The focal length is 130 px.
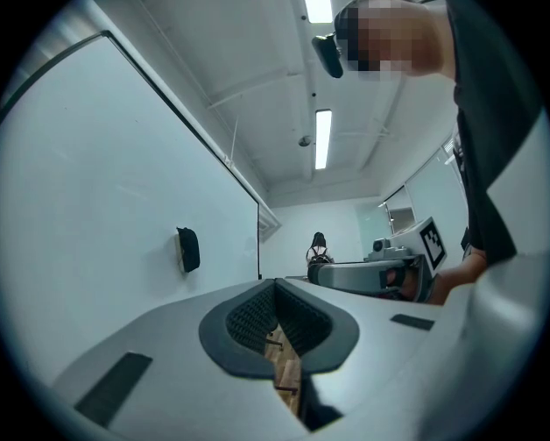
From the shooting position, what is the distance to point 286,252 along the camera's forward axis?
338.0 cm

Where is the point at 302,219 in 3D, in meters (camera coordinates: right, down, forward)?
(0.752, -0.024, 3.554)

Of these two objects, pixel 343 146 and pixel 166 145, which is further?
pixel 343 146

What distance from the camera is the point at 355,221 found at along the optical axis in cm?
319.2

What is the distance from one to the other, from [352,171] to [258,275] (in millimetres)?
4146

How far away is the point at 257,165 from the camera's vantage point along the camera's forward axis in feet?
10.876

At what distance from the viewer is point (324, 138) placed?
182.3 cm

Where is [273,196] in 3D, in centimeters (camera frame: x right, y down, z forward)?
(-4.1, -72.9, 401.5)

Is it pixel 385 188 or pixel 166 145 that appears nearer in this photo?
pixel 166 145

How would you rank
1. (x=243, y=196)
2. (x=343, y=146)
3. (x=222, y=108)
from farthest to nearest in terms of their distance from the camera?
(x=343, y=146) > (x=222, y=108) > (x=243, y=196)

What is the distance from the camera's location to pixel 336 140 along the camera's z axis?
8.548 ft

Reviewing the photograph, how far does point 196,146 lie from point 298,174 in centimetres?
373.7

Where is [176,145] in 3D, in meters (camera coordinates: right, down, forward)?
(-0.318, -0.243, 0.334)

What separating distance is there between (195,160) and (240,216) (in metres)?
0.425

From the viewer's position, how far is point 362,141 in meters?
2.623

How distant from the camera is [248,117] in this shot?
1991 millimetres

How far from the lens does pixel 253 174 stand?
126.86 inches

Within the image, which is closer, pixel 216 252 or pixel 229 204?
pixel 216 252

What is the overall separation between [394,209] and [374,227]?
2.818 ft

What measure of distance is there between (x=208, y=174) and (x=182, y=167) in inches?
5.65

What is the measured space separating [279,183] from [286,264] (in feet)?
8.014

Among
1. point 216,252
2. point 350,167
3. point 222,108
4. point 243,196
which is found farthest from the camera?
point 350,167

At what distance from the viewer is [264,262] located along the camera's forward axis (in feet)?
11.305
